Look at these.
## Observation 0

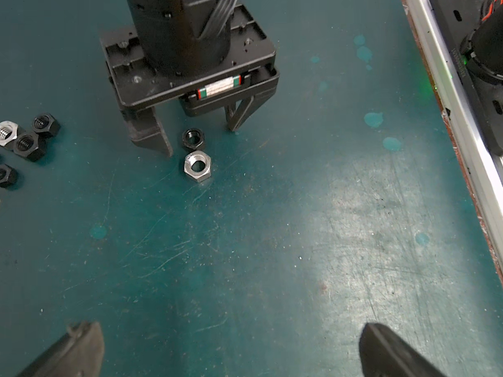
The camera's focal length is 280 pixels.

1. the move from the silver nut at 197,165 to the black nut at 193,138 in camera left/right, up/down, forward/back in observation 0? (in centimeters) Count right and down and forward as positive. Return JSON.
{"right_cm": -0.5, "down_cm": -2.5, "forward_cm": 0.7}
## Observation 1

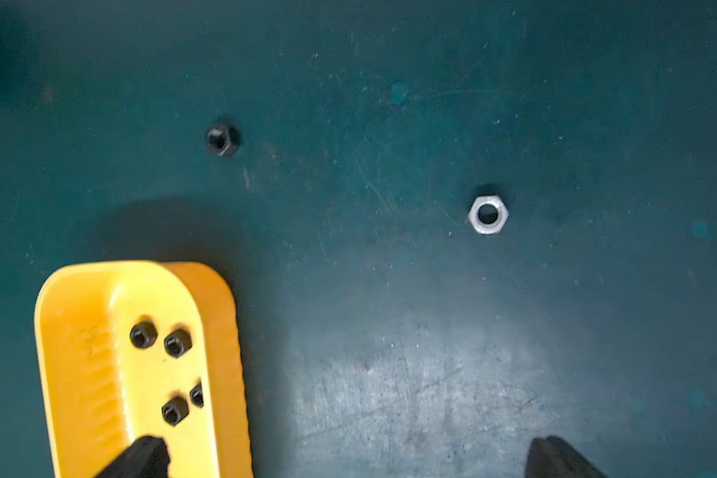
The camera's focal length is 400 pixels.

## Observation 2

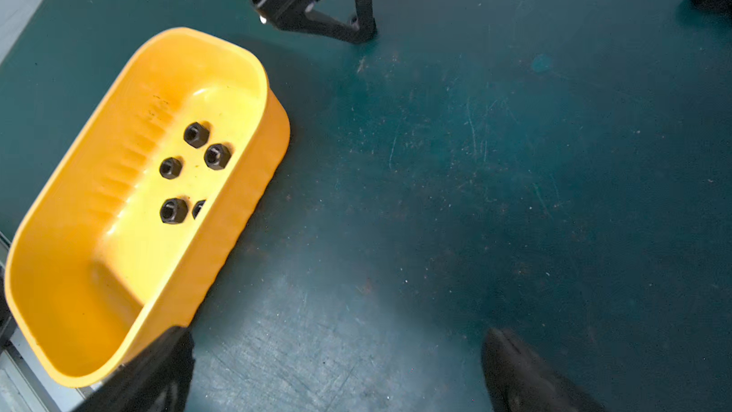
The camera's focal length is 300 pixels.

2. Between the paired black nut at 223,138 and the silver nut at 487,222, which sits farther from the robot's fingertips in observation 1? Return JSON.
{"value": "paired black nut"}
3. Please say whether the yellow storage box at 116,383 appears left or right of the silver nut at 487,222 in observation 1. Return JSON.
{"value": "left"}
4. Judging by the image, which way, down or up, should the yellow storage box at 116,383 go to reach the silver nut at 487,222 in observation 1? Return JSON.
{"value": "up"}
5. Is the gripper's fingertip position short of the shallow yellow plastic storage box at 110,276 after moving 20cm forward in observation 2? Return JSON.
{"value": false}
